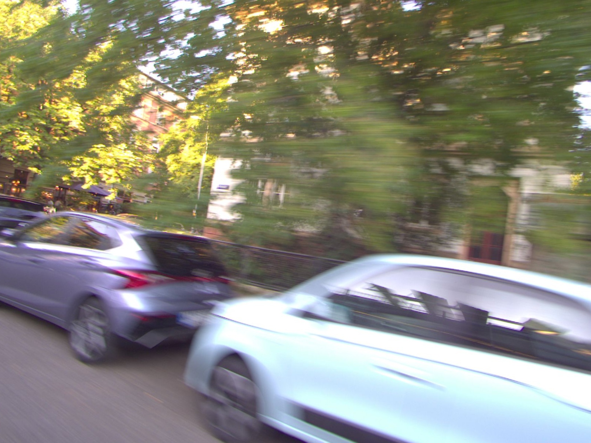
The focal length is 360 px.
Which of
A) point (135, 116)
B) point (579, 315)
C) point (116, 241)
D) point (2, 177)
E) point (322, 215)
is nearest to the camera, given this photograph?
point (579, 315)

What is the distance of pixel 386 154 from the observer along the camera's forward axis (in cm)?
288

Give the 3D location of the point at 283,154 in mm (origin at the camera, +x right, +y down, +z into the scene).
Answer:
(-110, -598, 3394)

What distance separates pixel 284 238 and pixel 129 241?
1.74m

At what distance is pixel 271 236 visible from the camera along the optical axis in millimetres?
3111

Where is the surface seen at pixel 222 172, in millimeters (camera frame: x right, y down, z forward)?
(-642, -410, 3238)

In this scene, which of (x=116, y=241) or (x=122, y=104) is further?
(x=122, y=104)

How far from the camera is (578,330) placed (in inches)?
107

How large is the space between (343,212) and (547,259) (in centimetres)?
438

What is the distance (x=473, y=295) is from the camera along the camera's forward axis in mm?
2096

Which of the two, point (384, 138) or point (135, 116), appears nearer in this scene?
point (384, 138)

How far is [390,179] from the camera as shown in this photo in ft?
8.55

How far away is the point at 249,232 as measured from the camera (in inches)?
121

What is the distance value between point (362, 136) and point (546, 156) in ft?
7.72

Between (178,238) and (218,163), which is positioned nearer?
(218,163)

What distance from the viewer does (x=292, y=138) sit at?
13.9 ft

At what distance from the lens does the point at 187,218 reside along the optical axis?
10.8ft

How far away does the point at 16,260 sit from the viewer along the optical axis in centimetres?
452

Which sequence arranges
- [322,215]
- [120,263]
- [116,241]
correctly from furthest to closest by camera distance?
[116,241] > [120,263] > [322,215]

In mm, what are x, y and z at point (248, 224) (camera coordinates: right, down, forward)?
(-399, 23, 3113)

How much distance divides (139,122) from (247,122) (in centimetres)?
418

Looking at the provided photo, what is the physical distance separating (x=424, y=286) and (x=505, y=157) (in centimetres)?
452

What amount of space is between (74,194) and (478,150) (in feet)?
110
